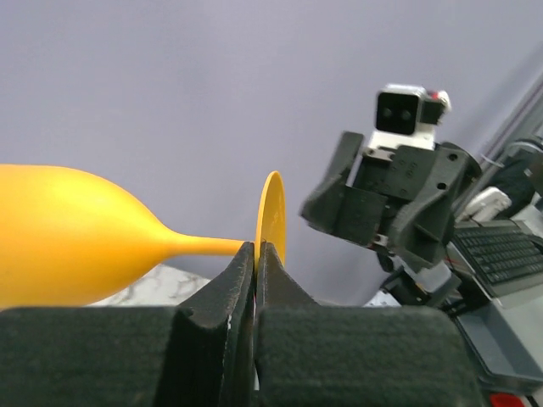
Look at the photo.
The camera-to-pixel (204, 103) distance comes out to 63.3 cm.
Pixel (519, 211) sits 140.4 cm from the camera.
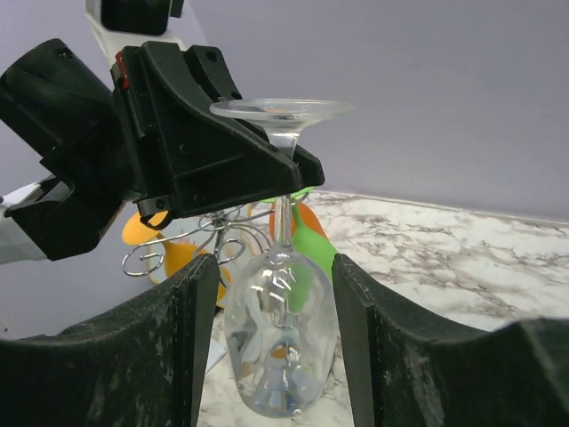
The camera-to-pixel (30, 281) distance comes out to 72.4 cm.
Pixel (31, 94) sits 22.4 cm from the camera.
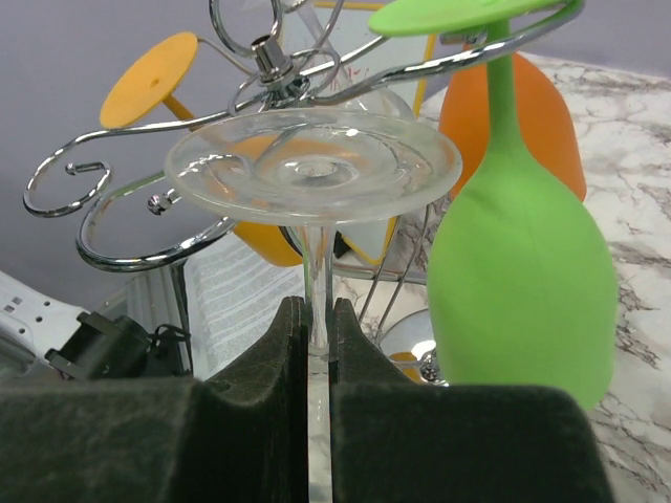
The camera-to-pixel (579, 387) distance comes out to 16.1 cm.
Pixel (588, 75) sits 60.9 cm from the camera.
